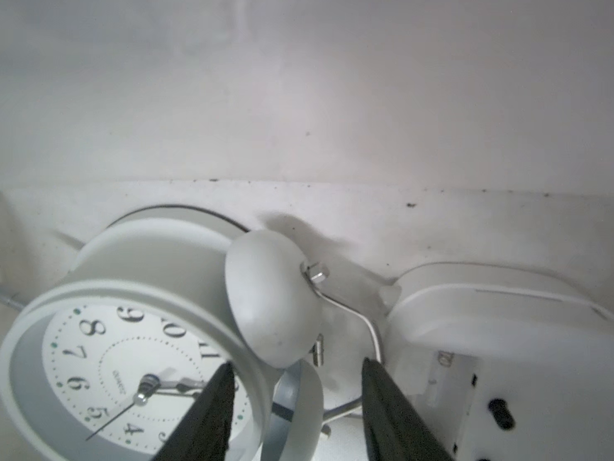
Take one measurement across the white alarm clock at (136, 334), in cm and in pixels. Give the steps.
Physical size: about 8.8 cm
Opposite edges: (7, 334), (239, 334)
Apparent size = 239 - 7 = 232 px
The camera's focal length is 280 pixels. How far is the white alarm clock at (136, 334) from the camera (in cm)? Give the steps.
Distance from the camera = focal length * physical size / apparent size = 280 * 8.8 / 232 = 10.6 cm
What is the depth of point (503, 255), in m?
0.122
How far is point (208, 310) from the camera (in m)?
0.100
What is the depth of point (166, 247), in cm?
11.7
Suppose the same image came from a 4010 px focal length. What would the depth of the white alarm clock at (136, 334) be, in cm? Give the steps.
Distance from the camera = focal length * physical size / apparent size = 4010 * 8.8 / 232 = 152.1 cm
